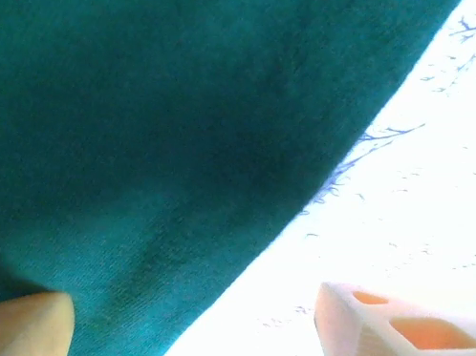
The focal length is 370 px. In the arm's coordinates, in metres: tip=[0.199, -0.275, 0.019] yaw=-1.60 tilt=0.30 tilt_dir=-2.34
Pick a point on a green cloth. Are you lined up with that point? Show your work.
Green cloth: pixel (113, 110)
Spot straight below the gripper: (187, 280)
Gap right in the image ≈ -0.012 m
Gap up in the image ≈ 0.051 m
Image right, in the arm's axes = (cos(yaw), sin(yaw)) = (cos(-1.60), sin(-1.60)) = (-0.029, -1.000)
Image up, in the arm's axes = (-sin(yaw), cos(yaw)) = (1.000, -0.029)
Move = gap right × image right + gap up × image up = -0.012 × (-0.029, -1.000) + 0.051 × (1.000, -0.029) = (0.051, 0.011) m
Goal = tip + move = (0.199, -0.275) + (0.051, 0.011) = (0.250, -0.264) m
Length of the move = √(0.051² + 0.011²) = 0.052 m
Lined up (within 0.02 m)? 0.052 ≥ 0.02, so no
